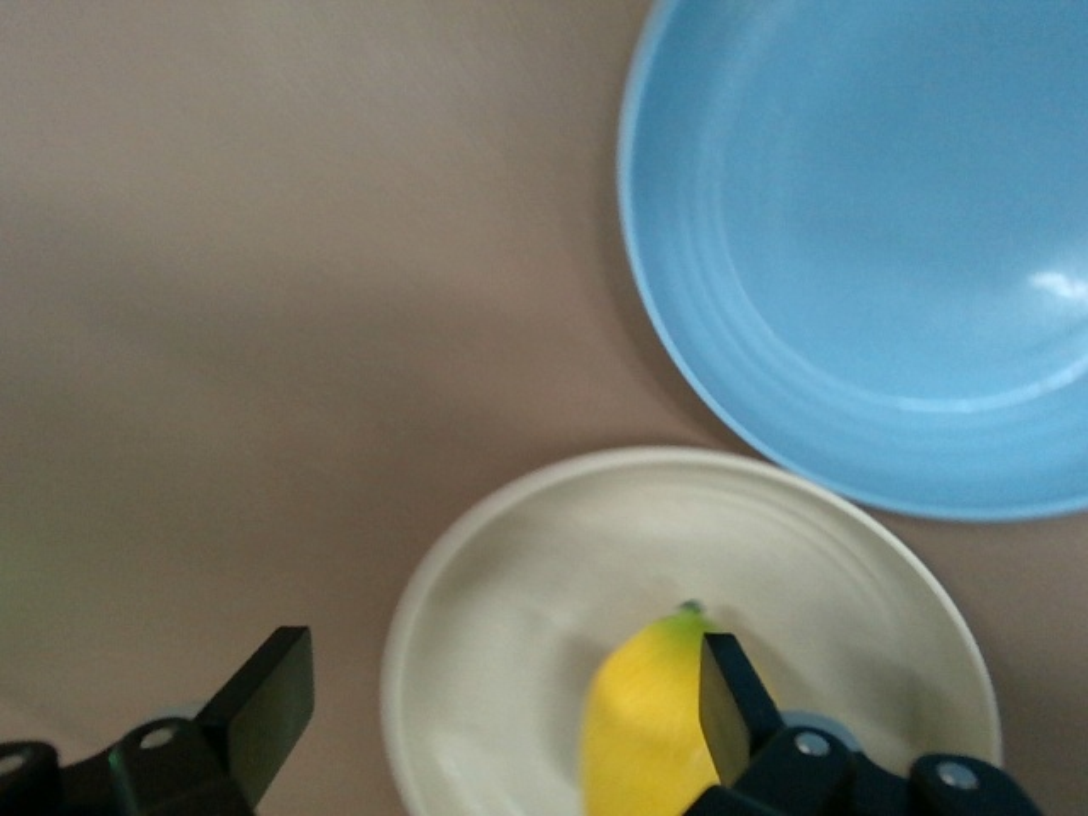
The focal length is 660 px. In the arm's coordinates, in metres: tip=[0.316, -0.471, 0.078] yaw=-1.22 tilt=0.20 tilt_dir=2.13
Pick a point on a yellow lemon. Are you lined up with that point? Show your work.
Yellow lemon: at (643, 723)
Going straight down, the gripper lands at: (557, 571)
Gap right in the image: about 0.032 m
Gap up in the image: about -0.029 m
Image right, in the arm's axes = (cos(yaw), sin(yaw)) = (cos(-1.22), sin(-1.22)) = (0.344, -0.939)
Image up, in the arm's axes = (-sin(yaw), cos(yaw)) = (0.939, 0.344)
Move = gap right * image right + gap up * image up = 0.032 * (0.344, -0.939) + (-0.029) * (0.939, 0.344) = (-0.016, -0.040) m
Target = tip + move = (0.316, -0.471) + (-0.016, -0.040) = (0.300, -0.511) m
Length of the move = sqrt((-0.016)^2 + (-0.040)^2) = 0.043 m
Lined up (within 0.02 m)? 0.043 >= 0.02, so no
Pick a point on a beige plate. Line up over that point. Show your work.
Beige plate: at (493, 580)
Going straight down, the gripper lands at: (557, 571)
Gap right in the image: about -0.023 m
Gap up in the image: about -0.004 m
Image right, in the arm's axes = (cos(yaw), sin(yaw)) = (cos(-1.22), sin(-1.22)) = (0.344, -0.939)
Image up, in the arm's axes = (-sin(yaw), cos(yaw)) = (0.939, 0.344)
Move = gap right * image right + gap up * image up = -0.023 * (0.344, -0.939) + (-0.004) * (0.939, 0.344) = (-0.012, 0.020) m
Target = tip + move = (0.316, -0.471) + (-0.012, 0.020) = (0.304, -0.451) m
Length of the move = sqrt((-0.012)^2 + 0.020^2) = 0.023 m
Lined up before moving (within 0.02 m)? 0.023 >= 0.02, so no
